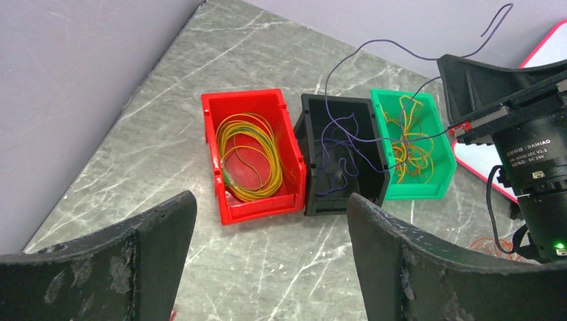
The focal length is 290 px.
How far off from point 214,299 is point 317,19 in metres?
0.568

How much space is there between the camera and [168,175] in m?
0.429

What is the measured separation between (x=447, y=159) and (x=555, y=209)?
0.882 feet

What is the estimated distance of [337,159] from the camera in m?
0.500

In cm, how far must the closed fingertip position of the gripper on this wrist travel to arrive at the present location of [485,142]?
21.6

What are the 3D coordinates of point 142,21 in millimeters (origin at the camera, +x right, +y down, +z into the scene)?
(-225, -226, 459)

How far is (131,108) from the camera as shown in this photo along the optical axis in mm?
461

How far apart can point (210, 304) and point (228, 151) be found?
218 millimetres

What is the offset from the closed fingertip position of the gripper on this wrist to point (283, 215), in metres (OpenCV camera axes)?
(0.008, 0.064, 0.293)

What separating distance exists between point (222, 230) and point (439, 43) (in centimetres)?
55.6

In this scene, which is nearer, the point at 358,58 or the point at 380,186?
the point at 380,186

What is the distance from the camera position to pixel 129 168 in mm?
421

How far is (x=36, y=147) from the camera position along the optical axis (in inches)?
13.33

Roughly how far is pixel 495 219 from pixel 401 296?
57.4cm

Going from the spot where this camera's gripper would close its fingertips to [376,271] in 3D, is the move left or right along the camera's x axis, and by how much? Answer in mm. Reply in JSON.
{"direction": "right", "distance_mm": 40}

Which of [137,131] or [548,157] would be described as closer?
[548,157]

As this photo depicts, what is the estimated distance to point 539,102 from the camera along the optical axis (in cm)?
21.6

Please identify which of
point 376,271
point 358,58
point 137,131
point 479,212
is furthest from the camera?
point 358,58

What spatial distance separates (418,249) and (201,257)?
36.5 cm

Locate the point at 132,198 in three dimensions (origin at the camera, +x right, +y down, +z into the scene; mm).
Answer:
(-212, 51, 404)

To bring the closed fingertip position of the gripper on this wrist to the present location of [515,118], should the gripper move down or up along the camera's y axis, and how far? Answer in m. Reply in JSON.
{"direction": "up", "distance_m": 0.052}

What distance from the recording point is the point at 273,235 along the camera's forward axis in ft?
1.398

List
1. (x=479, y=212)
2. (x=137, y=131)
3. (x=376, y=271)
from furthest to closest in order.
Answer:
(x=479, y=212), (x=137, y=131), (x=376, y=271)

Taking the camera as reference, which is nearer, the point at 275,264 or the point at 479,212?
the point at 275,264

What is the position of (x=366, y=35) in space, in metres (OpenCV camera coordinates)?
(0.180, -0.272, 0.614)

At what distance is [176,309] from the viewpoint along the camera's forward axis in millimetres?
360

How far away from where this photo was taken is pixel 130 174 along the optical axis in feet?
1.371
